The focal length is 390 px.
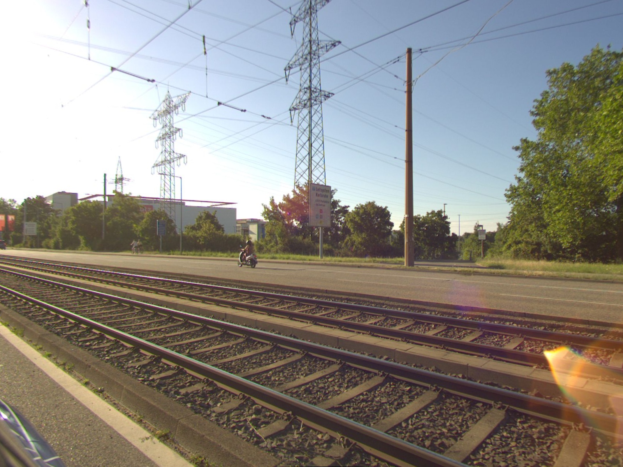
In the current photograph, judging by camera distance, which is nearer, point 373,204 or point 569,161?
point 569,161

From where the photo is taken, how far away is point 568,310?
7867 millimetres

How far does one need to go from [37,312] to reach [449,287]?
11.1 m

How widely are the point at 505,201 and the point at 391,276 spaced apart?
79.0ft

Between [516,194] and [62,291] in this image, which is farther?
[516,194]

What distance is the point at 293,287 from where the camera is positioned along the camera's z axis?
37.5ft

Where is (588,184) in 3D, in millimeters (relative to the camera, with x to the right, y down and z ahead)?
(21388, -3662, 29111)

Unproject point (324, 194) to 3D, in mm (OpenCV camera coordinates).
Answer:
(1030, -2965, 30253)

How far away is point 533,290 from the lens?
38.3ft

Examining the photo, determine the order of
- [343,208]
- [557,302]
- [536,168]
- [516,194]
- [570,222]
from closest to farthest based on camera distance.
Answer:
1. [557,302]
2. [570,222]
3. [536,168]
4. [516,194]
5. [343,208]

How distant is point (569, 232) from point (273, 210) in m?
29.0

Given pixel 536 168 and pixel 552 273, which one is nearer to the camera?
pixel 552 273

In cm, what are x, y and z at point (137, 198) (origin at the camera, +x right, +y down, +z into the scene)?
(-2681, -520, 6109)

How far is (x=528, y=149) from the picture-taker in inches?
1325

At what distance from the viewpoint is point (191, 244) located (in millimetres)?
46781

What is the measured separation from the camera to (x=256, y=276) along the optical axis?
16580 millimetres

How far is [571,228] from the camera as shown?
2607 cm

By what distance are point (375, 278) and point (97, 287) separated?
9793mm

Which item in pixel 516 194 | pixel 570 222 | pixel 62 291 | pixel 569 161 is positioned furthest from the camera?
pixel 516 194

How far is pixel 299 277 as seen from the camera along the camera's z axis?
15.7m

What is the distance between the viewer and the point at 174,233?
174 feet

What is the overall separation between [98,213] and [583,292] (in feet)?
221

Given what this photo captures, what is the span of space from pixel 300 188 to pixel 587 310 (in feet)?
131
